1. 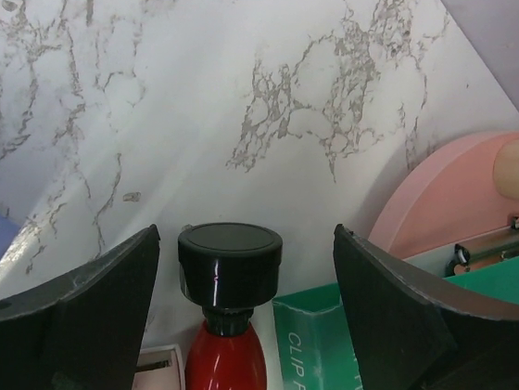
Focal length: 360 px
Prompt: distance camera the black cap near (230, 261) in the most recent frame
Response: roughly 128 mm

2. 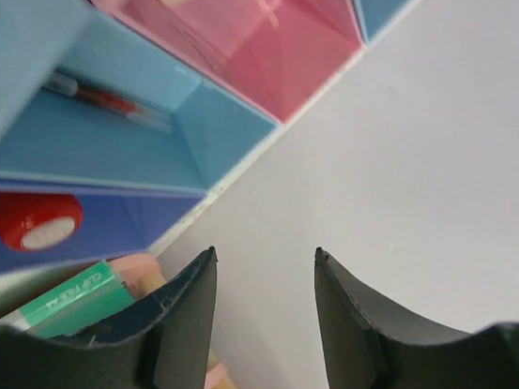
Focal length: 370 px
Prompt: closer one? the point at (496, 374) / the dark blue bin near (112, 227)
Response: the point at (496, 374)

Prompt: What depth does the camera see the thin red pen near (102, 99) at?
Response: roughly 227 mm

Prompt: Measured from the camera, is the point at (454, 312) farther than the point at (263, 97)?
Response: yes

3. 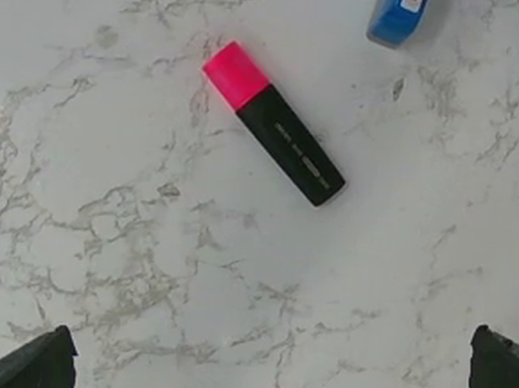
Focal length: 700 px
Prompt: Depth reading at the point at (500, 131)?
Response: roughly 436 mm

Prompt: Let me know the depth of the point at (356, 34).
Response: roughly 431 mm

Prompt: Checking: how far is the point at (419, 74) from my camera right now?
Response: roughly 433 mm

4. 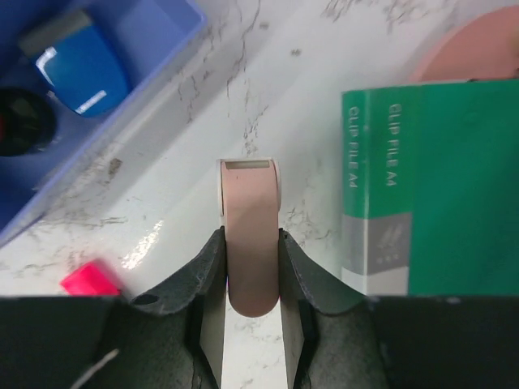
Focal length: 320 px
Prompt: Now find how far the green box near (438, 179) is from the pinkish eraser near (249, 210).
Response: roughly 156 mm

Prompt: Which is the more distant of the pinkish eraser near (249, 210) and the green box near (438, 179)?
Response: the green box

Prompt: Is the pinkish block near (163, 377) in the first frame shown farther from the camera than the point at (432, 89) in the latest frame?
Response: no

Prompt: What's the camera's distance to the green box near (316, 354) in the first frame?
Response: roughly 136 mm

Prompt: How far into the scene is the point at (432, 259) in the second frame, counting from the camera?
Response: roughly 408 mm

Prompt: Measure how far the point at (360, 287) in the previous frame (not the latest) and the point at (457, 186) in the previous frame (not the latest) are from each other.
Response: roughly 87 mm

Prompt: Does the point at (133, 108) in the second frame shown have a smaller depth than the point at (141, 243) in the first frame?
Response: no

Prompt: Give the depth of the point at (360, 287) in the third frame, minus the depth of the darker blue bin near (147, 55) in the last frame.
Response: 216 mm

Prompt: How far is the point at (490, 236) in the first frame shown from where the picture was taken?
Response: roughly 179 mm

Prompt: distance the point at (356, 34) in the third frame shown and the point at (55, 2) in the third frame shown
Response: roughly 178 mm

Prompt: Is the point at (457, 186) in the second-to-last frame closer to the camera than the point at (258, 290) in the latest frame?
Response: no

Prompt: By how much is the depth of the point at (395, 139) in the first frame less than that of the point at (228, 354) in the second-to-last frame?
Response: 222 mm

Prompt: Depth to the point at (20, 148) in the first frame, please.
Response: roughly 130 mm

